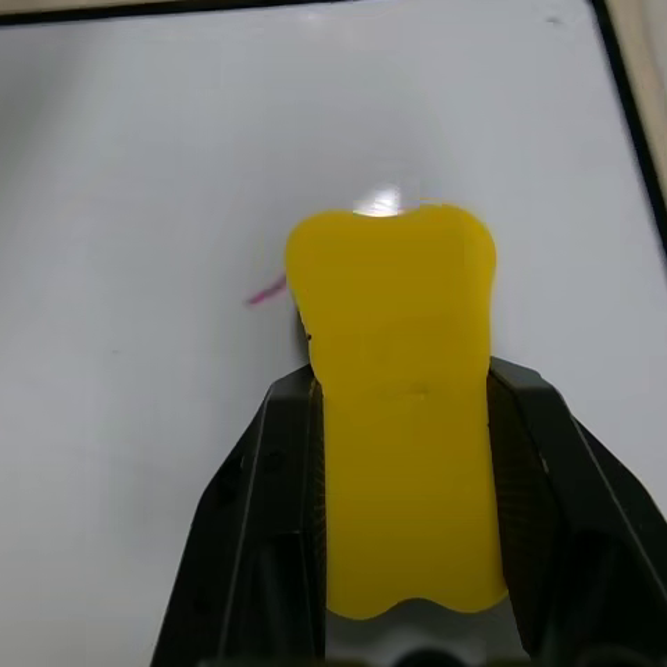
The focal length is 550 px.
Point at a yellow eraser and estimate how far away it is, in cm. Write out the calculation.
Pixel: (391, 291)
Edge pixels: (388, 218), (410, 598)
Apparent span = sqrt((410 - 388)**2 + (598 - 218)**2) = 381 px
Physical span ~ 5.9 cm
Distance from the camera = focal length * physical span / apparent span = 550 * 5.9 / 381 = 8.5 cm
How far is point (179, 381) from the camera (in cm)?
10.7
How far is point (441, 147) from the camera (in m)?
0.118
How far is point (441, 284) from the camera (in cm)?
9.0
